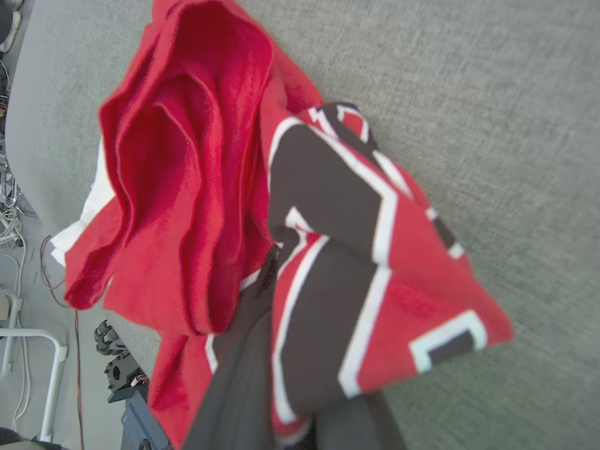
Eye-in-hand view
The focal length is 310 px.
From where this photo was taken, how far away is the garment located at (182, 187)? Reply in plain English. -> In camera coordinates, the garment located at (182, 187) has a depth of 3.8 inches.
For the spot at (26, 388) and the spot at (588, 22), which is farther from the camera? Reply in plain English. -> Of the spot at (26, 388) and the spot at (588, 22), the more distant from the viewpoint is the spot at (26, 388).
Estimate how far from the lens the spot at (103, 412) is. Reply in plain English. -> The camera's distance to the spot at (103, 412) comes out to 30.4 inches.
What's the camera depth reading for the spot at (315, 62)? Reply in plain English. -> The estimated depth of the spot at (315, 62) from the camera is 4.7 inches.
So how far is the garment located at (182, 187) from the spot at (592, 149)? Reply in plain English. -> Taking depth into account, the garment located at (182, 187) and the spot at (592, 149) are 4.5 inches apart.
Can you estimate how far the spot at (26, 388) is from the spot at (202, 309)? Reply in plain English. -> As the crow flies, the spot at (202, 309) to the spot at (26, 388) is 57.9 inches.
